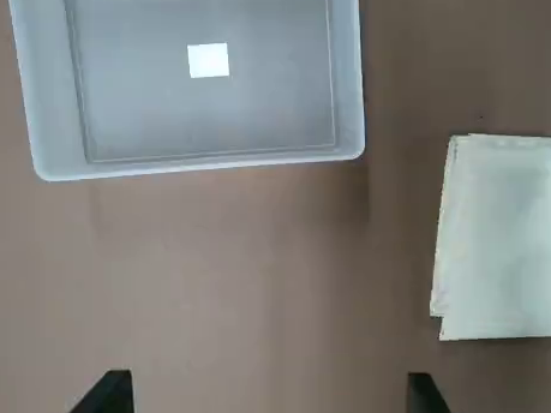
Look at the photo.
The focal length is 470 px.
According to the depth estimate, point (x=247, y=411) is 59.5 cm from the camera.
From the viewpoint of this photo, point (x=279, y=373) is 59.1 cm away.
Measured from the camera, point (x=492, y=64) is 55.6 cm away.
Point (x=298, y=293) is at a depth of 58.1 cm.
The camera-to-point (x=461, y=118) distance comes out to 56.2 cm.
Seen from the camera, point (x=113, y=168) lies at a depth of 52.8 cm.
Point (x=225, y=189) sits 56.8 cm from the camera.
